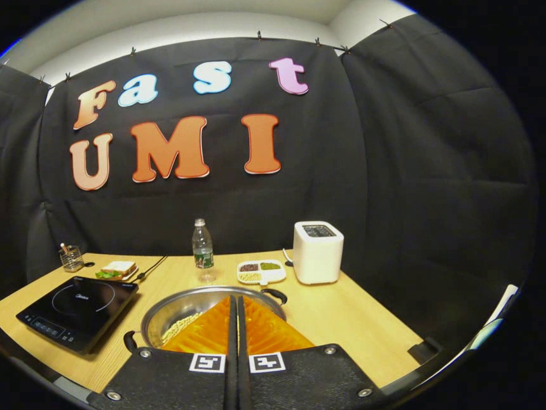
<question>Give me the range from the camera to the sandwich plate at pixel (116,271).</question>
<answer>42.1 centimeters.</answer>
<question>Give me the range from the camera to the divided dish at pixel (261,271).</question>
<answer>54.3 centimeters.</answer>
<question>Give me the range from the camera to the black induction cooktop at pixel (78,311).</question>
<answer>20.7 centimeters.</answer>
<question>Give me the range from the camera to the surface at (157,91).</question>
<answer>72.1 centimeters.</answer>
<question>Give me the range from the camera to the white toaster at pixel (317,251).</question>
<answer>47.1 centimeters.</answer>
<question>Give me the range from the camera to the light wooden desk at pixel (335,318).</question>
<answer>34.6 centimeters.</answer>
